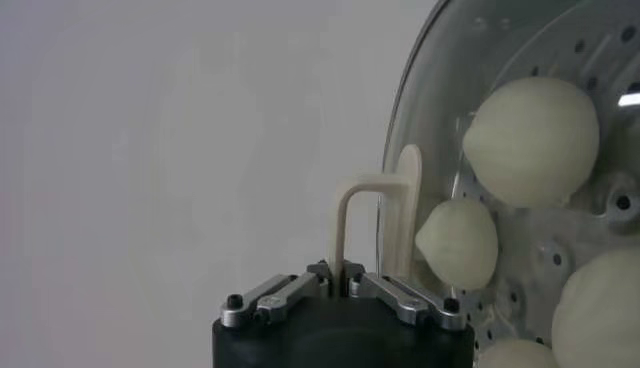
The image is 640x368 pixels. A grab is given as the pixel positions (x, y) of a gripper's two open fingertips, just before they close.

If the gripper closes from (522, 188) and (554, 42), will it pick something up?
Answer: No

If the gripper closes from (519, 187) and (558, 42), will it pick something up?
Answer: No

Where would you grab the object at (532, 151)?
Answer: [[537, 65], [539, 220]]

